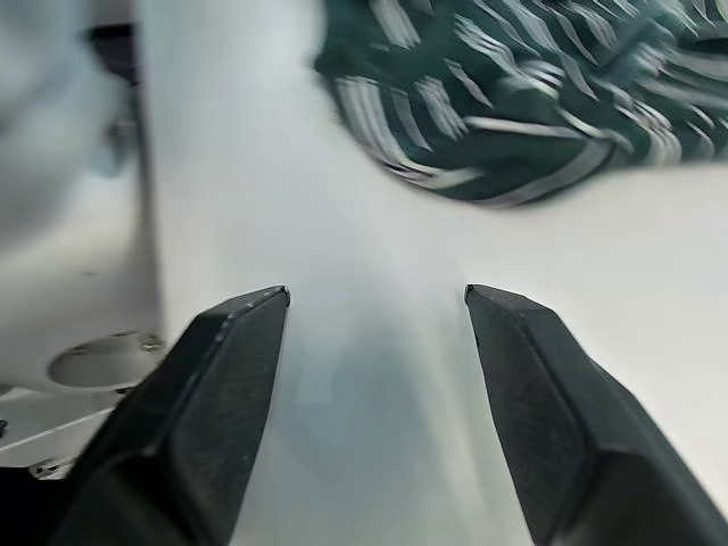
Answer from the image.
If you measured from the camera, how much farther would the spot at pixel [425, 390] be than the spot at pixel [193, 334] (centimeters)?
4.2 cm
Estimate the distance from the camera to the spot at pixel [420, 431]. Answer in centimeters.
10.4 cm
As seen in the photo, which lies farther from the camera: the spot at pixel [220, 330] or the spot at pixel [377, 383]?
the spot at pixel [377, 383]
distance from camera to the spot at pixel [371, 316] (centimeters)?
11.8 cm
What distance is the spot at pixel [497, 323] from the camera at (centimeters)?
7.9 cm
